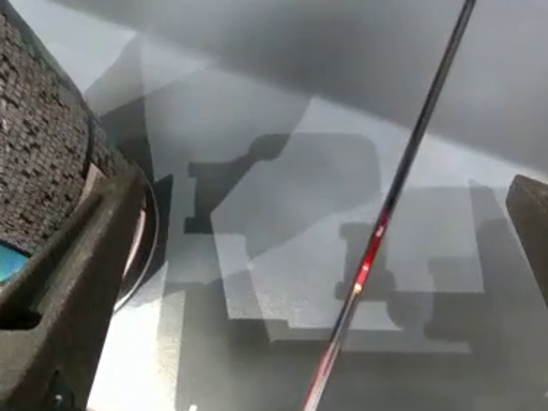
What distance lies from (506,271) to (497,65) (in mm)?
89

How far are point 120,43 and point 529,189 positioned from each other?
173mm

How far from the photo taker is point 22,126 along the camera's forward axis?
9.8 centimetres

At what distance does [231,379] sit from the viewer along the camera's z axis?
151 millimetres

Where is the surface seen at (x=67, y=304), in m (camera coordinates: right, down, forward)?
(-0.035, 0.017, 0.082)

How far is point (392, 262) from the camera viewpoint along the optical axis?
165 millimetres

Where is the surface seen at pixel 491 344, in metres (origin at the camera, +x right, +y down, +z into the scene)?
(0.070, 0.045, 0.152)

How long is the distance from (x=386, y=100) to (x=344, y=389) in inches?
4.42

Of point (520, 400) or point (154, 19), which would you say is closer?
point (520, 400)

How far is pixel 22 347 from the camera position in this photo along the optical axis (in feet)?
0.240

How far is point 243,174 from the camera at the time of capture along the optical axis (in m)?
0.182

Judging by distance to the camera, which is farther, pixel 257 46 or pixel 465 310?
pixel 257 46

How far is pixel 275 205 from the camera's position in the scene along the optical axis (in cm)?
17.6

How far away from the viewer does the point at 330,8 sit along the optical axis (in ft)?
0.692

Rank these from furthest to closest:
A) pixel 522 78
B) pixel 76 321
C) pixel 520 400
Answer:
1. pixel 522 78
2. pixel 520 400
3. pixel 76 321

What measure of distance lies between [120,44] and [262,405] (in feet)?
0.513

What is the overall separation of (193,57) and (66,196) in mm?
110

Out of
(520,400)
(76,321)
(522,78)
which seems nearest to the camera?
(76,321)

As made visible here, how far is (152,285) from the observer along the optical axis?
0.165 meters

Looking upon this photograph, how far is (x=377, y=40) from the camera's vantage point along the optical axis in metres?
0.204

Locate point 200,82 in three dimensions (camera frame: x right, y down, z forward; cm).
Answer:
(-3.0, -5.1, 19.9)

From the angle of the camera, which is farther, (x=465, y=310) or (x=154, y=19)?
(x=154, y=19)

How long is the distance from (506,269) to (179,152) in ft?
0.416
